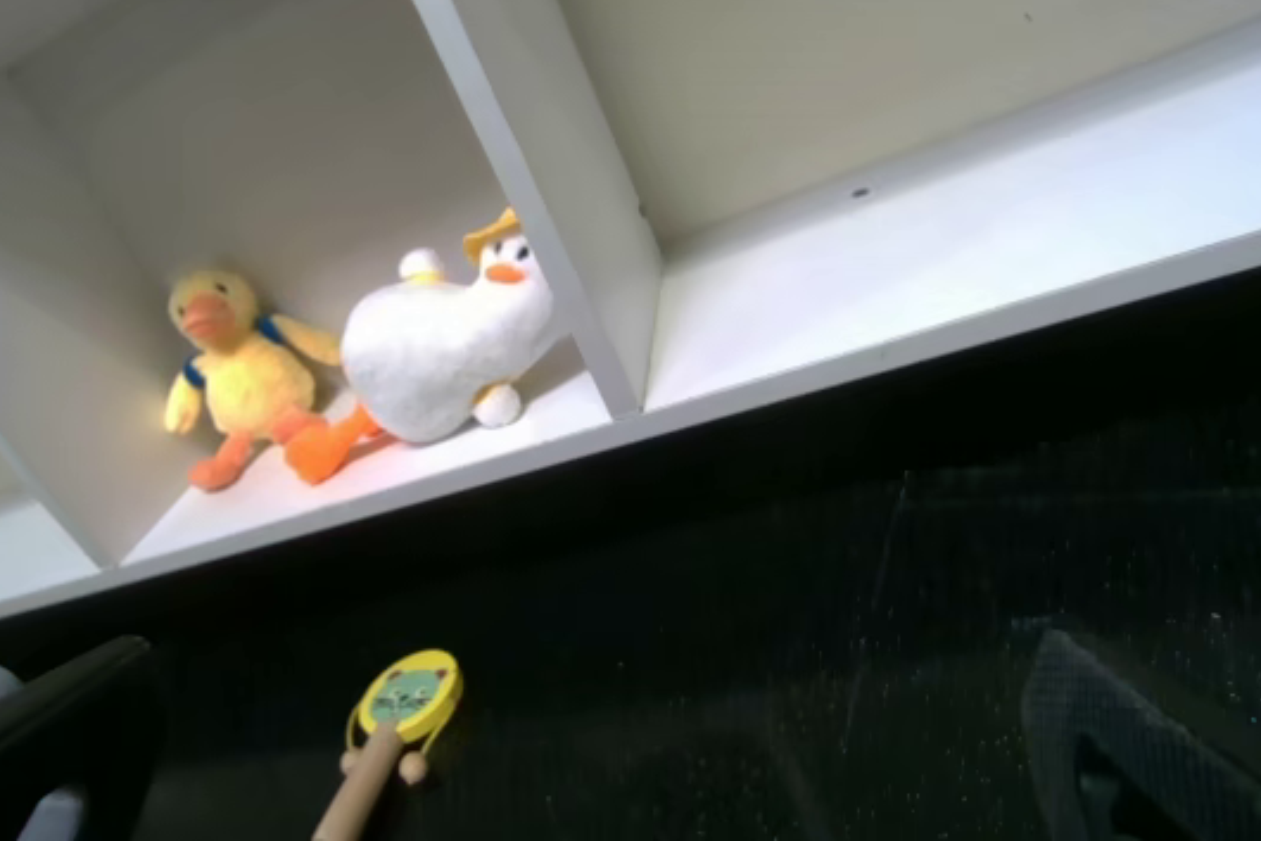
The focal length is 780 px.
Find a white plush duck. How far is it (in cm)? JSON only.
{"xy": [447, 340], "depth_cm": 34.1}
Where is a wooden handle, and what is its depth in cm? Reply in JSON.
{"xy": [362, 785], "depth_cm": 31.4}
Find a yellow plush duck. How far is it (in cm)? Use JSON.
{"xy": [245, 374], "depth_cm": 45.7}
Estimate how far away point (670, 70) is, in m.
0.419
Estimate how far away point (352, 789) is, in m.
0.312
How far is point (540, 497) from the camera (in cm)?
46.7
